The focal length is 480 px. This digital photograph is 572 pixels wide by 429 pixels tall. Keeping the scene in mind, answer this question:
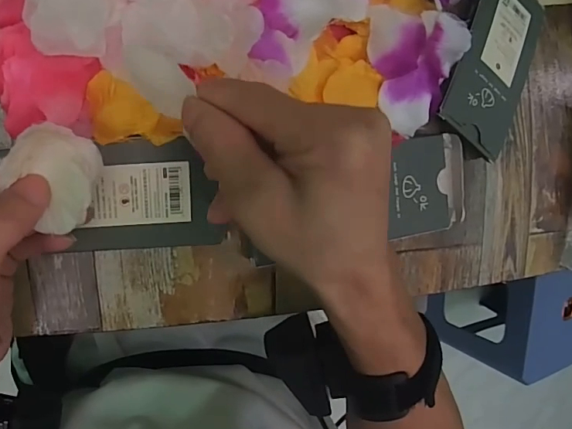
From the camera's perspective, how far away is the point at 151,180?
0.266 m

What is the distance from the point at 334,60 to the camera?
0.282 m

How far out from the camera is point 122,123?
0.824 feet

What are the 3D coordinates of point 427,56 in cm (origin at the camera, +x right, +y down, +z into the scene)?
(10.0, -10.3, 29.8)

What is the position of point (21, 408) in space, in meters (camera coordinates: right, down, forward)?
(-0.140, 0.108, 0.215)

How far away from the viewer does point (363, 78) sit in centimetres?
29.1

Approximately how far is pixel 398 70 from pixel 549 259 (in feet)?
0.783

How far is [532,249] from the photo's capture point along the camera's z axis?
0.390 meters

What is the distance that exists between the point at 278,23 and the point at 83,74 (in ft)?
0.368

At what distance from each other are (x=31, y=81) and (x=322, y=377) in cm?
23.3

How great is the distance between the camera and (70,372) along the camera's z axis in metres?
0.362

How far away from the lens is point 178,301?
29.9 cm

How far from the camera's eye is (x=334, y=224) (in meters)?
0.186

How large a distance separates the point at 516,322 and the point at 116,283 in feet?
2.655

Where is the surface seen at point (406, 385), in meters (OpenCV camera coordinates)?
(0.067, 0.085, 0.233)

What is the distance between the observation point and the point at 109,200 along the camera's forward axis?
0.259 m
